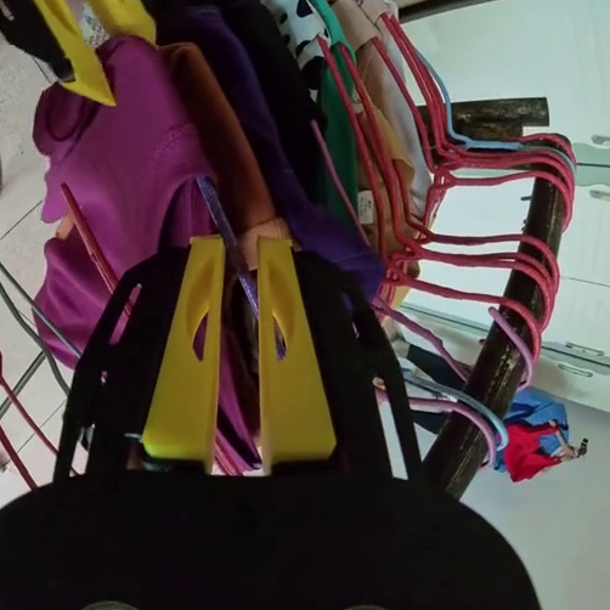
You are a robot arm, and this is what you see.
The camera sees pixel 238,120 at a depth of nine inches.
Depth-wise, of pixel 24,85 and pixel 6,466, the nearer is pixel 24,85.
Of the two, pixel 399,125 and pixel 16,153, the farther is pixel 16,153.
